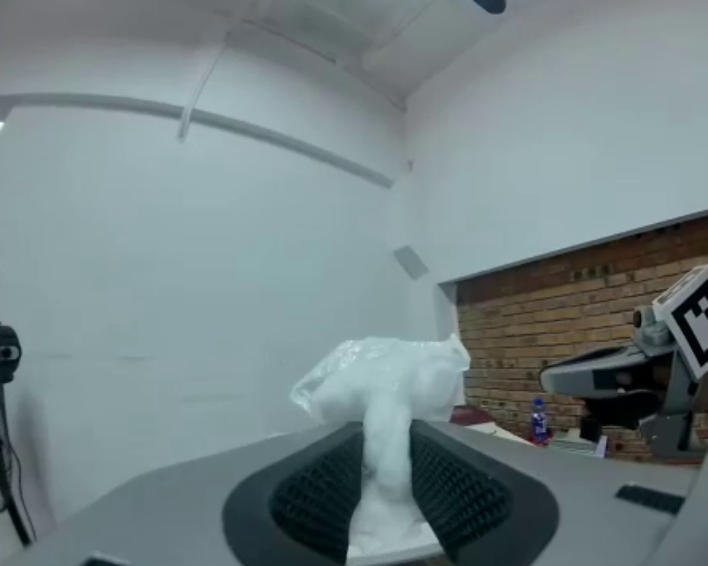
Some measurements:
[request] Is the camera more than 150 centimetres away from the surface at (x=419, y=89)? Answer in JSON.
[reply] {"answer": true}
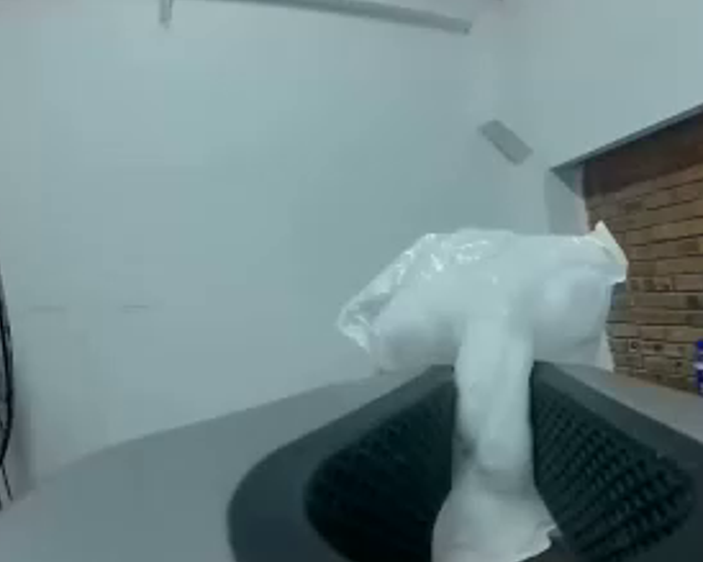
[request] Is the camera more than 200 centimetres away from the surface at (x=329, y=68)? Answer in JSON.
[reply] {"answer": false}
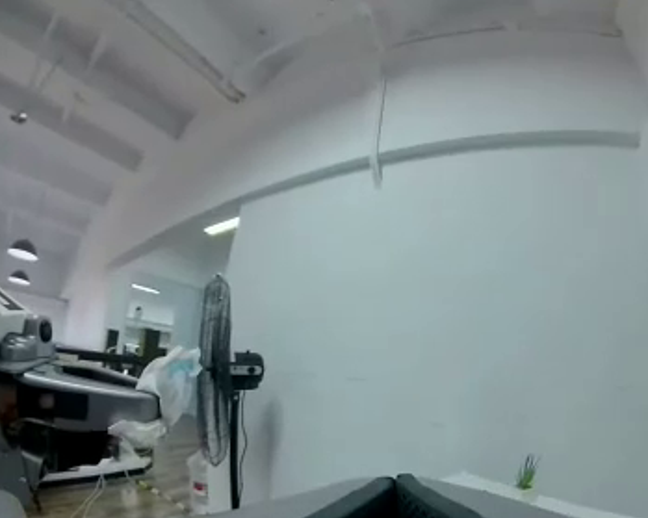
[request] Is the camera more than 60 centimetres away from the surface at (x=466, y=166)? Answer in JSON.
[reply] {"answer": true}
